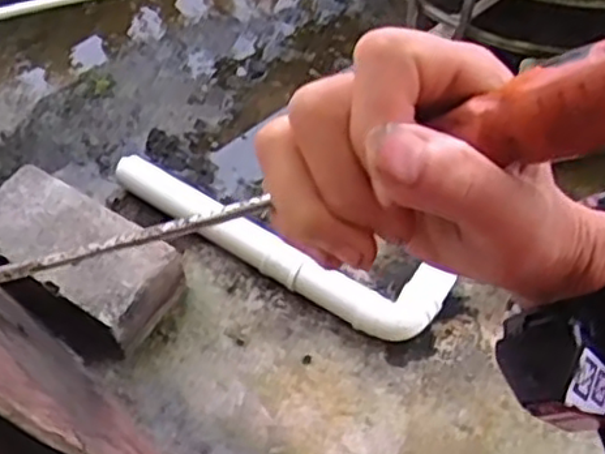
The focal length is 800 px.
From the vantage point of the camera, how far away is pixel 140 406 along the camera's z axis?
1516 mm

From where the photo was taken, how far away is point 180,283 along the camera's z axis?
157.2cm

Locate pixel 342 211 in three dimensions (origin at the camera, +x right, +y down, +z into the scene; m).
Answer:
(0.012, -0.005, 0.249)

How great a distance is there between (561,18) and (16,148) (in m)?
1.245

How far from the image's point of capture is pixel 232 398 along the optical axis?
1.489m

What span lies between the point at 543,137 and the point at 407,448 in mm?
1283

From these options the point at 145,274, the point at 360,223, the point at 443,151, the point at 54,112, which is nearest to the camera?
the point at 443,151

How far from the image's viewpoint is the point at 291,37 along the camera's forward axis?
79.22 inches

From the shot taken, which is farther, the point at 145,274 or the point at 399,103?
the point at 145,274

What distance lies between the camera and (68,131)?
1.888 m

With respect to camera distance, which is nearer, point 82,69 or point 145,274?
point 145,274

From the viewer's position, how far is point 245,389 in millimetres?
1496

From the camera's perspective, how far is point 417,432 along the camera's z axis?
4.738ft

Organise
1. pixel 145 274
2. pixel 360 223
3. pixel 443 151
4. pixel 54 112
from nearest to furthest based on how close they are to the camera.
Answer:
pixel 443 151 → pixel 360 223 → pixel 145 274 → pixel 54 112

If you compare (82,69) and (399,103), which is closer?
(399,103)

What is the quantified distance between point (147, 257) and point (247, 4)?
0.821m

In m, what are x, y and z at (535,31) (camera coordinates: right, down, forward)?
(0.520, -0.436, 1.800)

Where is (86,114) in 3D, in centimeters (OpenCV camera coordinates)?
(-50.7, -26.5, 190.3)

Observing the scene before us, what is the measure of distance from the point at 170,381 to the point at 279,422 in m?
0.227

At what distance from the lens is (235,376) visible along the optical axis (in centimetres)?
150.3

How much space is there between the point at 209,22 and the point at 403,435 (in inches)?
46.21

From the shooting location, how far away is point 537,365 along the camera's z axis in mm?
303
